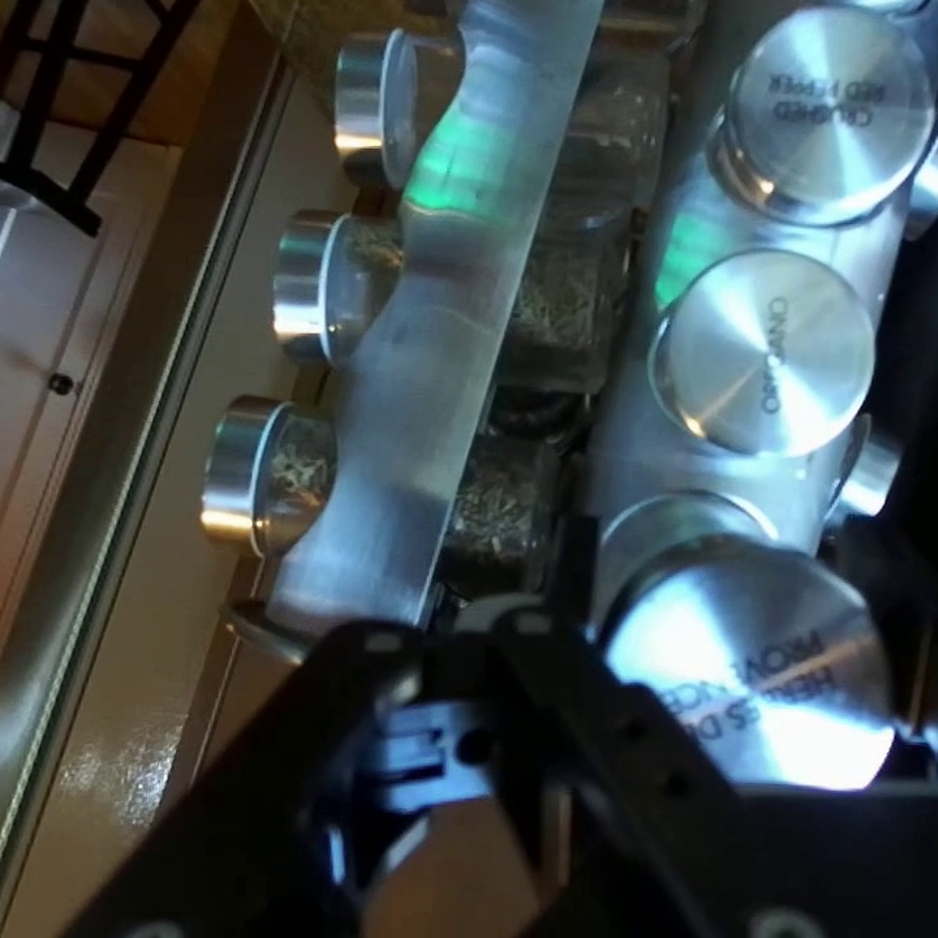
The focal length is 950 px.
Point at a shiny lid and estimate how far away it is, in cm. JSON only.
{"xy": [761, 360], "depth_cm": 19.0}
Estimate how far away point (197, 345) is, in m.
0.833
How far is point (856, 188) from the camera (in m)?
0.202
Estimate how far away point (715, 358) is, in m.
0.191
